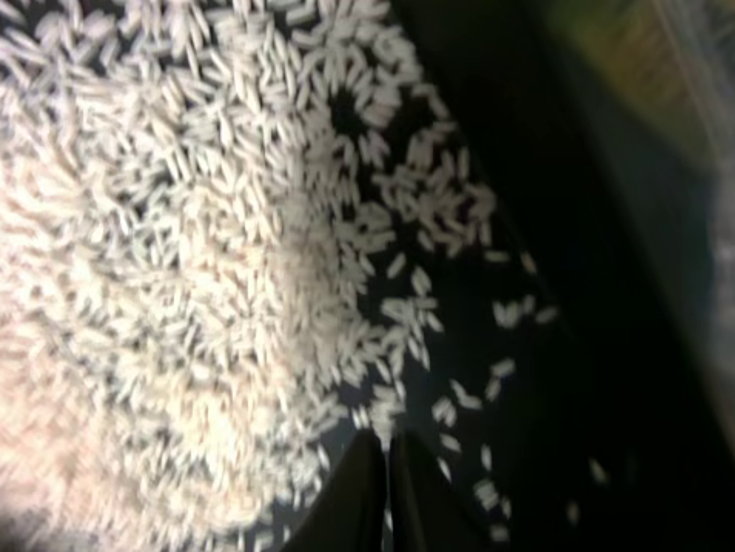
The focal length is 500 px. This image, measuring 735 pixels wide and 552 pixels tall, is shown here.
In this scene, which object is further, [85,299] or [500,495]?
[500,495]

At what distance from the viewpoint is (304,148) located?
12.0 centimetres

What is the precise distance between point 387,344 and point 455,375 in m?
0.02

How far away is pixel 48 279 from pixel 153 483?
0.06 metres

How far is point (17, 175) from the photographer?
11.3cm

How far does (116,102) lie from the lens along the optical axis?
4.40 inches

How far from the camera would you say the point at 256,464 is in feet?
0.47

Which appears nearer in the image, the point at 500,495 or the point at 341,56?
the point at 341,56

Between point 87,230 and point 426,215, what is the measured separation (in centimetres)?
8.1

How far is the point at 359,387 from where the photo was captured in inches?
5.53

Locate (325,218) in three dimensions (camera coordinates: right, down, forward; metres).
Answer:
(-0.010, -0.014, 0.126)

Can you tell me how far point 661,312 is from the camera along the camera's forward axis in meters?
0.14

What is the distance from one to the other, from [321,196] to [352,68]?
0.03m

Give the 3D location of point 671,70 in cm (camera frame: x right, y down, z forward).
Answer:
(7.8, -5.3, 12.4)

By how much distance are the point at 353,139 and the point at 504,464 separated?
108mm

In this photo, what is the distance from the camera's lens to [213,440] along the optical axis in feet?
0.46

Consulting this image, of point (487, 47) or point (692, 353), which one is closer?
point (487, 47)

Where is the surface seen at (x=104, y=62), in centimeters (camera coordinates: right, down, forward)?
(-5.7, -4.6, 10.9)

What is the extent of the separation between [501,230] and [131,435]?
0.11 metres

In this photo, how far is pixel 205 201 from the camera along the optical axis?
0.395ft

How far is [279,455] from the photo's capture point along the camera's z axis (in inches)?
5.63
